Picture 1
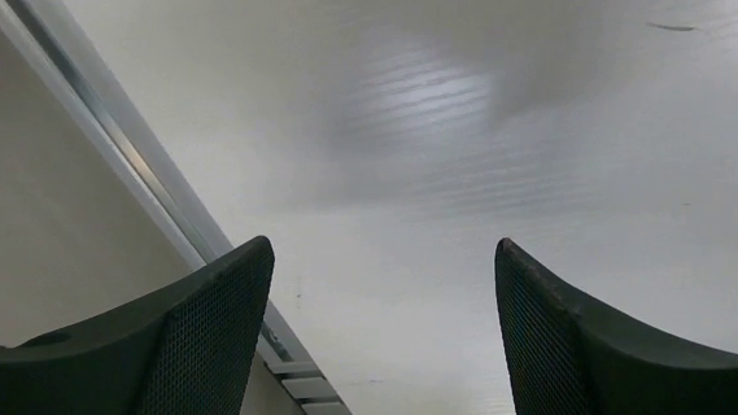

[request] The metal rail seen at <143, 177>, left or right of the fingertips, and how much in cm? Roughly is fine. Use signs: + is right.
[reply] -11
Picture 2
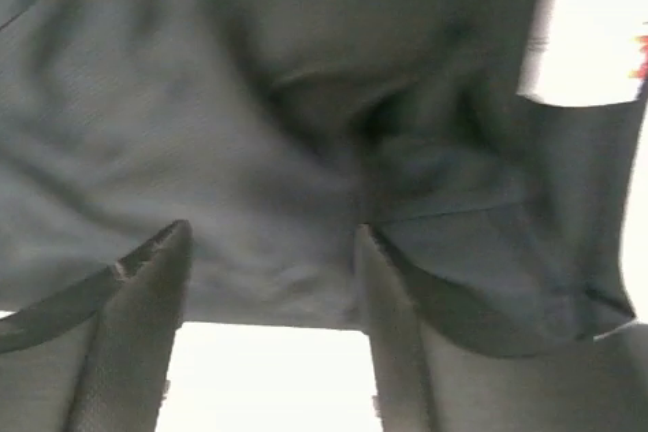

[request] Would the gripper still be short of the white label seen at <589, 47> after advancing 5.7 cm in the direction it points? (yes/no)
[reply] No
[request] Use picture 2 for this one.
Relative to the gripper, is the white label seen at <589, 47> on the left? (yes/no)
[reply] No
